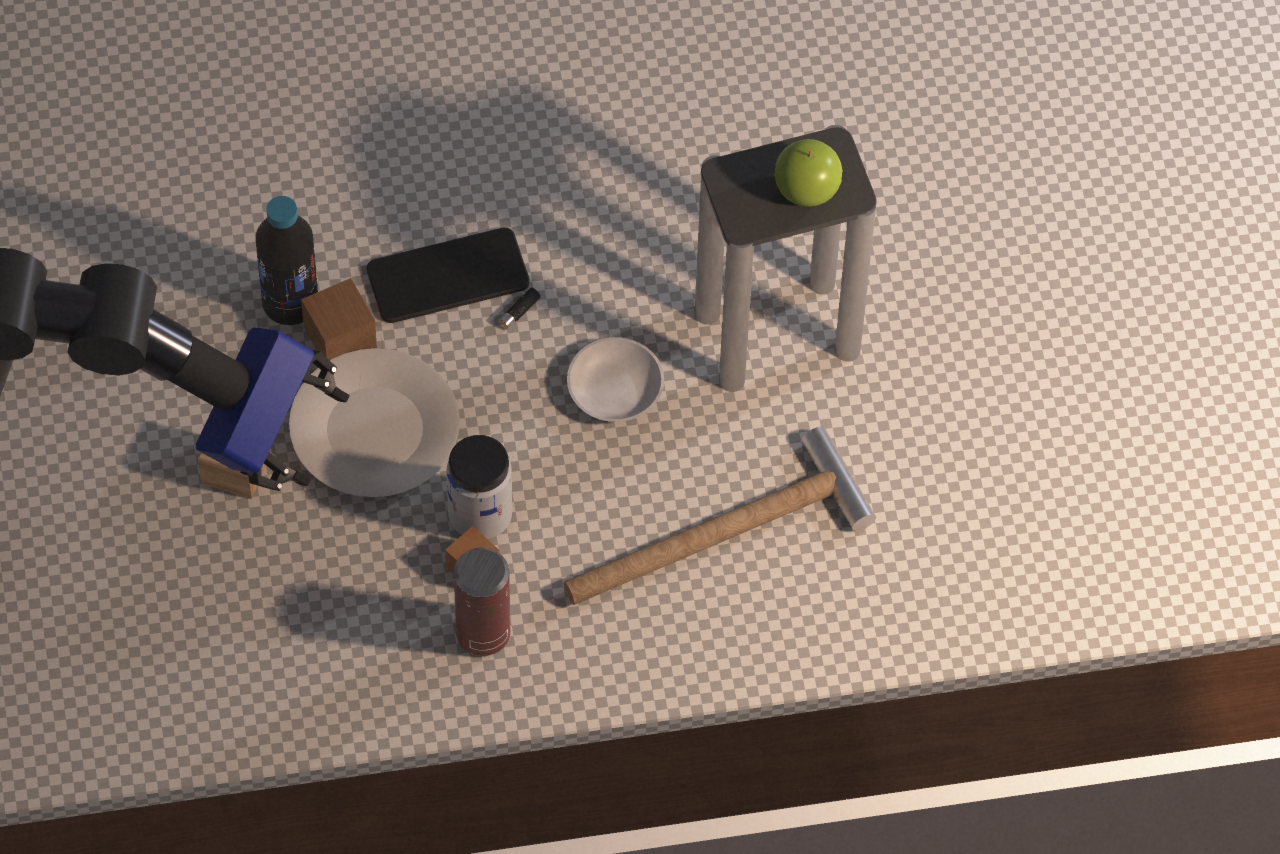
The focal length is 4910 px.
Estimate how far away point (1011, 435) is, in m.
4.900
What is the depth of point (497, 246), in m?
4.990
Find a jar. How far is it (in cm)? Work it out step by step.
Location: (479, 486)
Endpoints: (447, 487), (511, 487)
Size in the image = 511 - 447 = 64 px
Actual size ≈ 6.2 cm
Depth = focal length · actual size / size in the image = 4910 · 6.2 / 64 = 475.7 cm
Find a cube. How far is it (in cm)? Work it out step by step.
Location: (339, 320)
Endpoints: (324, 289), (351, 351)
Size in the image = √((351 - 324)² + (351 - 289)²) = 68 px
Actual size ≈ 6.8 cm
Depth = focal length · actual size / size in the image = 4910 · 6.8 / 68 = 491.0 cm
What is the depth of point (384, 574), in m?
4.814
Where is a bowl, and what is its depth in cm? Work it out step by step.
Location: (615, 379)
Endpoints: (567, 379), (663, 379)
Size in the image = 663 - 567 = 96 px
Actual size ≈ 9.6 cm
Depth = focal length · actual size / size in the image = 4910 · 9.6 / 96 = 491.0 cm
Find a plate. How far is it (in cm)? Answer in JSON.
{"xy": [376, 424], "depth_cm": 489.1}
